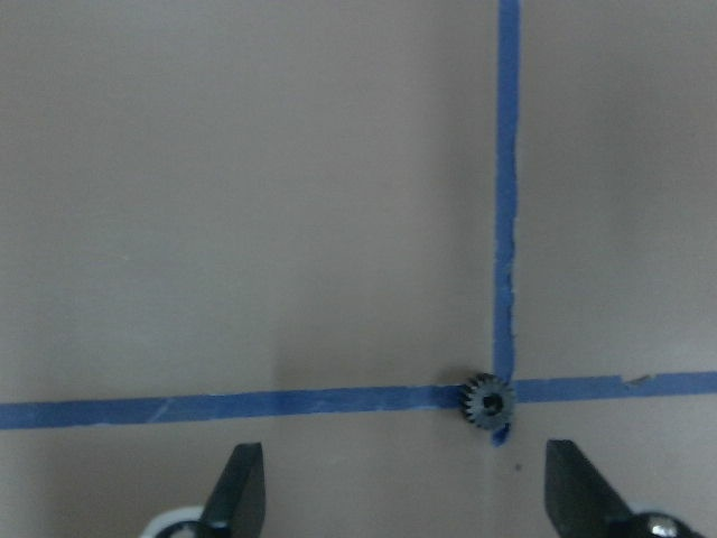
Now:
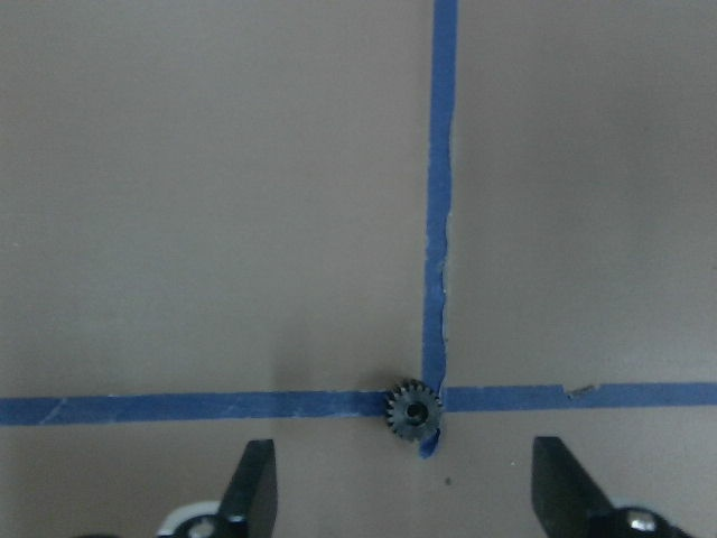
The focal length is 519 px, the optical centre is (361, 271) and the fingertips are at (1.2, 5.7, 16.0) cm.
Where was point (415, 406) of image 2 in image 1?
[490, 398]
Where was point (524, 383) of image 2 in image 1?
[586, 375]
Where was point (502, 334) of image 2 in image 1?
[565, 329]
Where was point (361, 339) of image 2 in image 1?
[439, 337]
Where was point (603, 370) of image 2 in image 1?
[657, 361]
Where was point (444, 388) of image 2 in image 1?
[514, 380]
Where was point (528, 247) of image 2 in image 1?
[588, 247]
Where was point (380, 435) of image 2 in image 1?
[457, 425]
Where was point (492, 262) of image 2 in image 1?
[555, 263]
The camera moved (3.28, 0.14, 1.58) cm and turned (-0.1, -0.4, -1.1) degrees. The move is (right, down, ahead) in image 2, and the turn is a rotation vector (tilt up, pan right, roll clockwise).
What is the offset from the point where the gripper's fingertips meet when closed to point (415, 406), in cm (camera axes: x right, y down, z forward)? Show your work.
Same point in image 1: (490, 398)
Lens distortion: small
Corrected for the turn = (490, 398) rotated by (0.1, 0.4, 1.1) degrees = (491, 400)
Parallax in x = 491 - 415 = 76 px
Pixels from centre = 491 - 361 = 130 px
Depth = (focal length × move right - pixels from centre × move ahead) / parallax = (519 × 3.28 - 130 × 1.58) / 76 = (1702.32 - 205.4) / 76 = 1496.92 / 76 = 19.7 cm
Right of the camera = (x - centre x) × depth / focal length = (415 - 361) × 19.7 / 519 = 2.0 cm
Down from the camera = (y - centre y) × depth / focal length = (406 - 271) × 19.7 / 519 = 5.1 cm
Offset = (right, down, depth) - fingertips = (2.0, 5.1, 19.7) - (1.2, 5.7, 16.0) = (0.8, -0.6, 3.7) cm
Is that point where the fingertips would close? no
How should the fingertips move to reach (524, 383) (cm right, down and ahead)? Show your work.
Same point in image 1: (586, 375)
Lens distortion: small
Corrected for the turn = (586, 375) rotated by (0.1, 0.4, 1.1) degrees = (588, 379)
Parallax in x = 588 - 524 = 64 px
Pixels from centre = 588 - 361 = 227 px
Depth = (focal length × move right - pixels from centre × move ahead) / parallax = (519 × 3.28 - 227 × 1.58) / 64 = (1702.32 - 358.66) / 64 = 1343.66 / 64 = 21.0 cm
Right of the camera = (x - centre x) × depth / focal length = (524 - 361) × 21.0 / 519 = 6.6 cm
Down from the camera = (y - centre y) × depth / focal length = (383 - 271) × 21.0 / 519 = 4.5 cm
Offset = (right, down, depth) - fingertips = (6.6, 4.5, 21.0) - (1.2, 5.7, 16.0) = (5.4, -1.2, 5.0) cm
Is that point where the fingertips would close? no
